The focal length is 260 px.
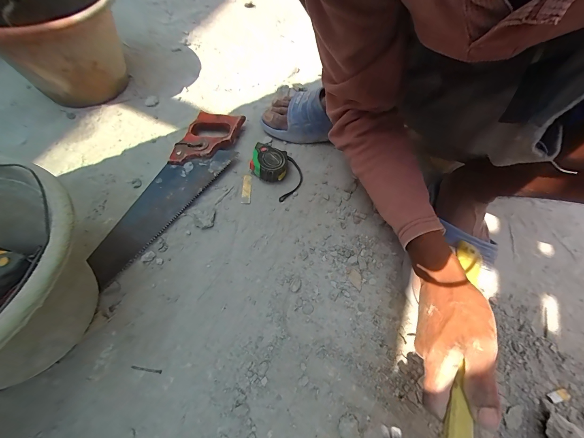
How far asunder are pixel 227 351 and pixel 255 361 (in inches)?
1.53

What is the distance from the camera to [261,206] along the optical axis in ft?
1.482

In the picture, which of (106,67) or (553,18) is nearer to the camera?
(553,18)

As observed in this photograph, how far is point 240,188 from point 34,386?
36.3 cm

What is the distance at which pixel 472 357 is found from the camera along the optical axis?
0.232 meters

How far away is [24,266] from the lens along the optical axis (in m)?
0.319

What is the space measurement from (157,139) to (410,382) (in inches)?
22.30

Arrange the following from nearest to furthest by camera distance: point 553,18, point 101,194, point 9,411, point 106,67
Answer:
point 553,18, point 9,411, point 101,194, point 106,67

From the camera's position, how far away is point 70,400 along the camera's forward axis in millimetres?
306

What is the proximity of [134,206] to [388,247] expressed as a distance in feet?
1.375

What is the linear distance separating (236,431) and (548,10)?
43.1cm

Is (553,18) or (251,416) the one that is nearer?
(553,18)

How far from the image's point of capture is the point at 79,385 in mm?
313

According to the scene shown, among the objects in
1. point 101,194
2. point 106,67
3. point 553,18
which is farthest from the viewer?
point 106,67

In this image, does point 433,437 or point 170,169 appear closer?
point 433,437

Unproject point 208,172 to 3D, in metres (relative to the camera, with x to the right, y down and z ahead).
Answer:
(-0.145, -0.081, 0.457)

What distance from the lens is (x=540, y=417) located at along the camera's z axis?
0.329 meters

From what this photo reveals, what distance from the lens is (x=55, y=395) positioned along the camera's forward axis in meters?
0.305

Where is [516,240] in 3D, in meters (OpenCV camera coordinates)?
(0.384, 0.036, 0.450)

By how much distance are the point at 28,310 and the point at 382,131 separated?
0.383m

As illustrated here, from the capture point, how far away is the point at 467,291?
0.256 m

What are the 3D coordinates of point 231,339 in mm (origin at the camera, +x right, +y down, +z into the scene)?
(-81, 160, 351)

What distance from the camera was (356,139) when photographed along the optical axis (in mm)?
337
